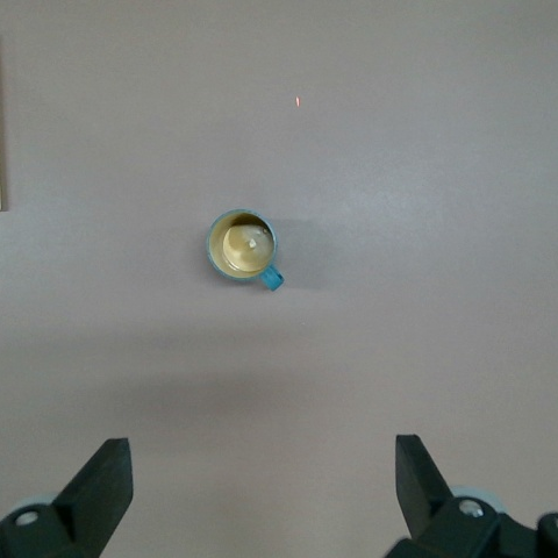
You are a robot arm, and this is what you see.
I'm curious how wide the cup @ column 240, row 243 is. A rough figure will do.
9 cm
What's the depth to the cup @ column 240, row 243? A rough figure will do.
62 cm
